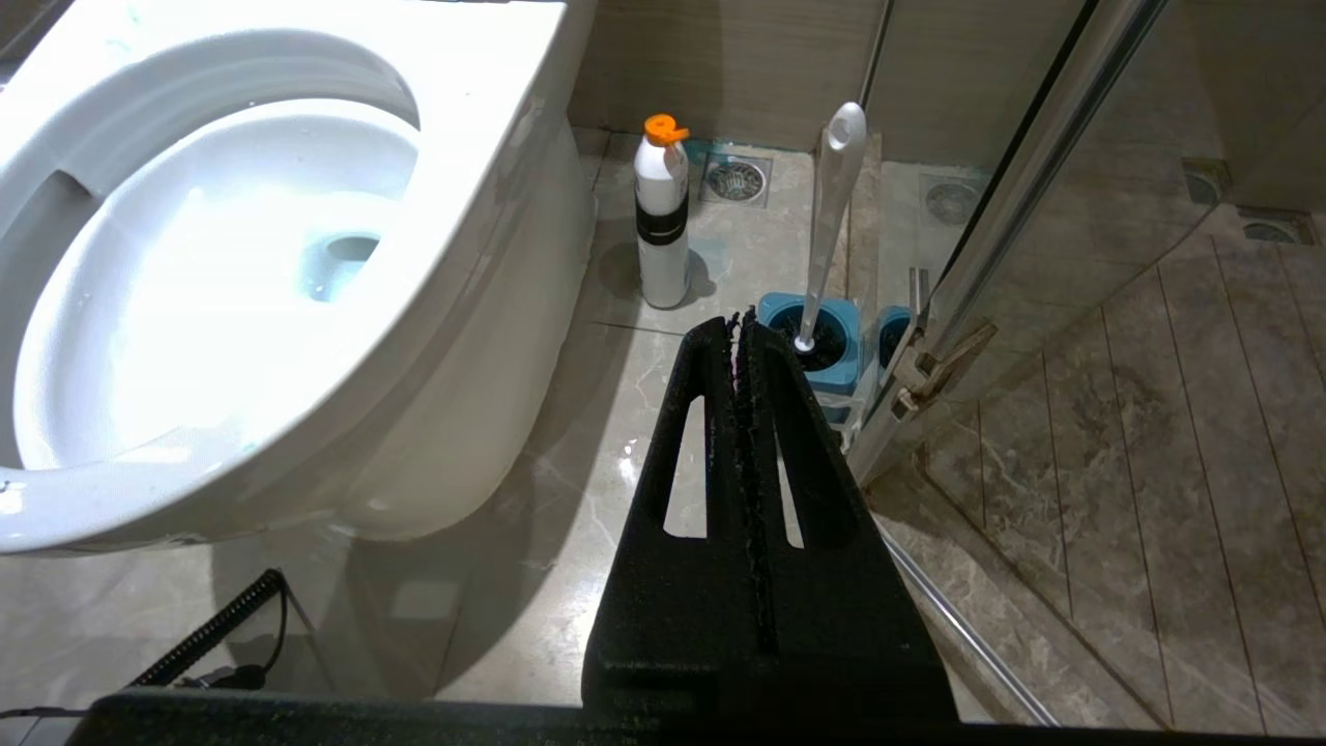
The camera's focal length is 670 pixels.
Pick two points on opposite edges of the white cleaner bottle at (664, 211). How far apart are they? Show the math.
Actual size ≈ 5.7 cm
Opposite edges: (636, 211), (687, 211)
Size in the image = 687 - 636 = 51 px
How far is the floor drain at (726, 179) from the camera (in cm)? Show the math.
Actual size ≈ 8.7 cm
Opposite edges: (706, 178), (764, 183)
Size in the image = √((764 - 706)² + (183 - 178)²) = 58 px
Depth = focal length × actual size / size in the image = 670 × 8.7 / 58 = 100.5 cm
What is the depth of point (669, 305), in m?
0.877
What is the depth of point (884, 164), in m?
0.950
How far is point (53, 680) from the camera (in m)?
0.673
